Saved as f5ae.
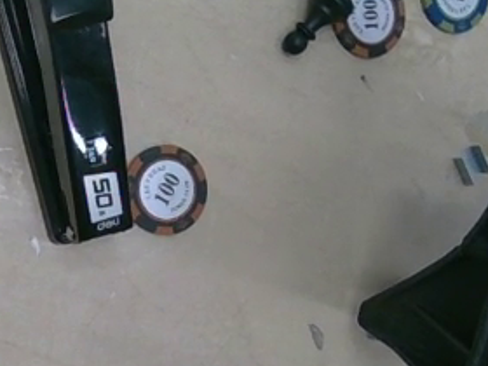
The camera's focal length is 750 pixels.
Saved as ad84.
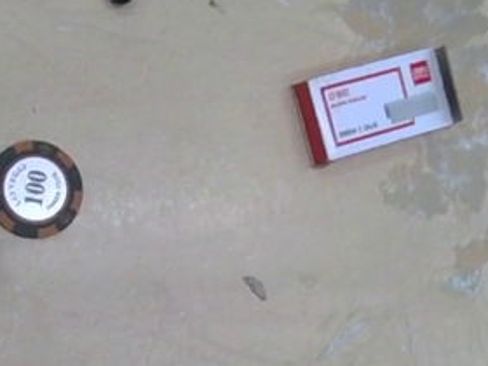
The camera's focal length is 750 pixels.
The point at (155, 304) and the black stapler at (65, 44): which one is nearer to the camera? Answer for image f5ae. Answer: the black stapler at (65, 44)
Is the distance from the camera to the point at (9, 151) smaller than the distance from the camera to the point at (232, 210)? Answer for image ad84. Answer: yep
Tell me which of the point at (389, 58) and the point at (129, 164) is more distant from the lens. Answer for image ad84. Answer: the point at (389, 58)
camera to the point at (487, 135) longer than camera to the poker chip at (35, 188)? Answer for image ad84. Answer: yep
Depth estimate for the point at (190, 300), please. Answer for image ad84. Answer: about 12.7 inches
